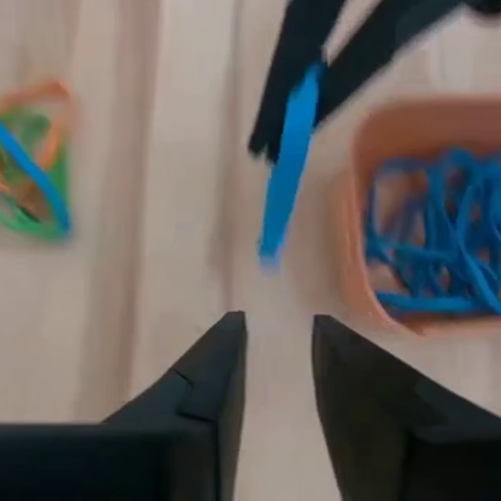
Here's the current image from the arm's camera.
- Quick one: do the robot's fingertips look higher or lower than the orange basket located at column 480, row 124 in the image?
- lower
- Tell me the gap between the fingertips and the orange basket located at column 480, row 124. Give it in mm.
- roughly 171mm
